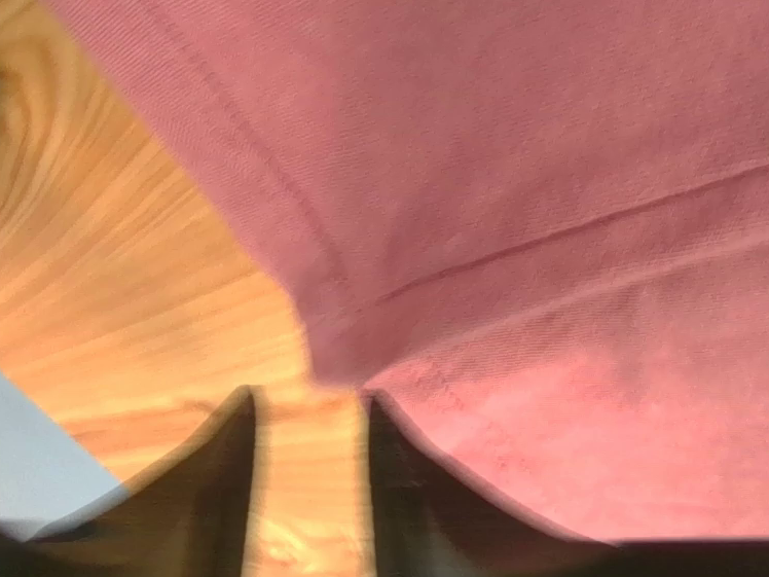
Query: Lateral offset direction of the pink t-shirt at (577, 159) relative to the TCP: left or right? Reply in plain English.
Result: Confirmed: right.
